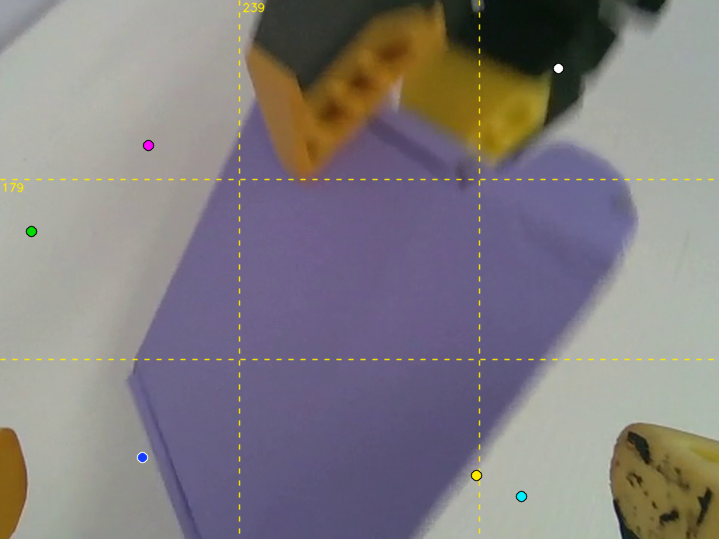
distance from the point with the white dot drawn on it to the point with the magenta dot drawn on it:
29.5cm
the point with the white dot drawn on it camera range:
17.1cm
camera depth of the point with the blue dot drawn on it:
28.1cm
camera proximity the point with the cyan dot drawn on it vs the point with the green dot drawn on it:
the point with the cyan dot drawn on it
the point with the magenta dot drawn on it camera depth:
38.5cm
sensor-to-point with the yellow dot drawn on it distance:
27.4cm
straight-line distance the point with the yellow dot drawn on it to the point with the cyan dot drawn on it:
2.0cm
